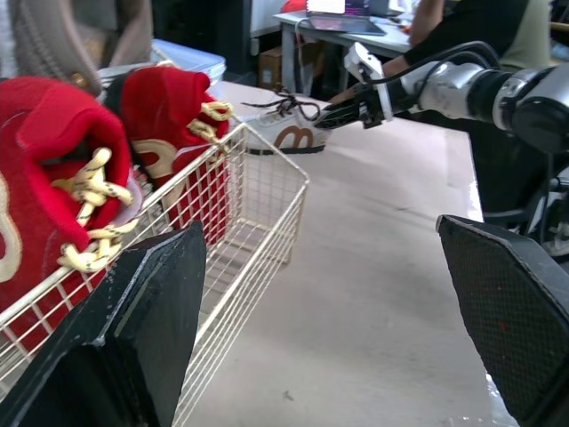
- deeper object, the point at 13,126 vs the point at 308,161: The point at 308,161.
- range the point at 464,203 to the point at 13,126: 19.8 inches.
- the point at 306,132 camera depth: 20.8 inches.
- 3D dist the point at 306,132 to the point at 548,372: 19.3 inches.
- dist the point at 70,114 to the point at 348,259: 11.7 inches.
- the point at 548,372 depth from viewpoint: 2.3 inches.
